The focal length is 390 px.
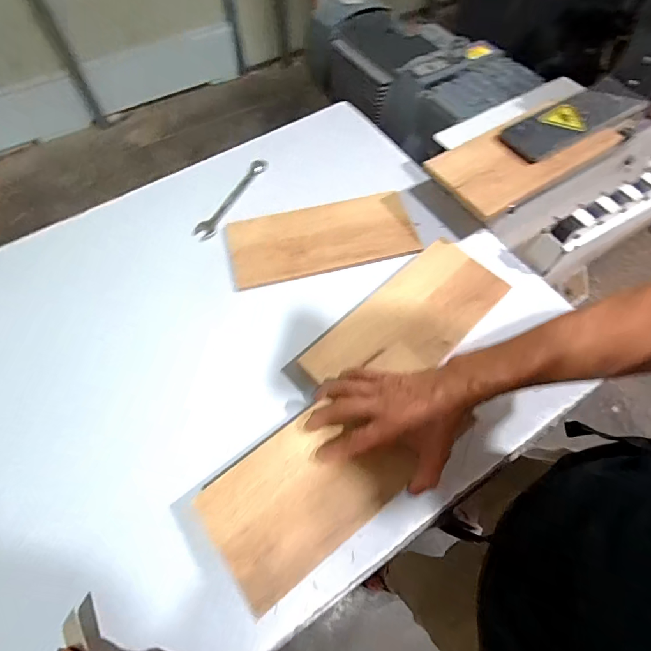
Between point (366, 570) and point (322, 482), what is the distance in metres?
0.124

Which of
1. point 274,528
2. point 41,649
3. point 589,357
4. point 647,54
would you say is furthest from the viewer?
point 647,54

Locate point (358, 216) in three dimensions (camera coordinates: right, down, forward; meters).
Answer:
(0.055, -0.183, 0.650)

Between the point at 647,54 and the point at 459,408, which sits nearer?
the point at 459,408

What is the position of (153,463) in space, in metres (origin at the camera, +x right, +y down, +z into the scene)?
(-0.303, 0.243, 0.681)

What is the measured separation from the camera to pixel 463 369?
401 mm

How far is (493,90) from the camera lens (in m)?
0.749

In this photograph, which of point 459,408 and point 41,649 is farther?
point 41,649

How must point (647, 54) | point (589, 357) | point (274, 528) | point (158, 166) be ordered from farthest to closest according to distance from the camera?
1. point (158, 166)
2. point (647, 54)
3. point (274, 528)
4. point (589, 357)

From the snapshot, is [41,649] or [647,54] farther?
[647,54]

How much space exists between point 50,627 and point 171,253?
1.971 feet

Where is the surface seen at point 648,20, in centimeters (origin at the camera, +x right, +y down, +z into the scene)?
(48.3, -45.6, 57.9)

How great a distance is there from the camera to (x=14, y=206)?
2.173 meters

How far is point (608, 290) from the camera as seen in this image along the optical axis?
1786mm

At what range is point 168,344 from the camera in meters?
0.778

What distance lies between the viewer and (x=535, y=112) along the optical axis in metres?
0.622

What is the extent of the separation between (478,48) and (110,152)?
2.095 metres

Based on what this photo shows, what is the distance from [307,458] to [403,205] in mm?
459

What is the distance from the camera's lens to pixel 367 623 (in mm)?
1187

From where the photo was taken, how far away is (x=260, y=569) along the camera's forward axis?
0.375 meters

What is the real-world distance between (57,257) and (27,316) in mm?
115

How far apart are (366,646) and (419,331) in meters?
1.144

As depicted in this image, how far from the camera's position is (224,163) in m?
0.751
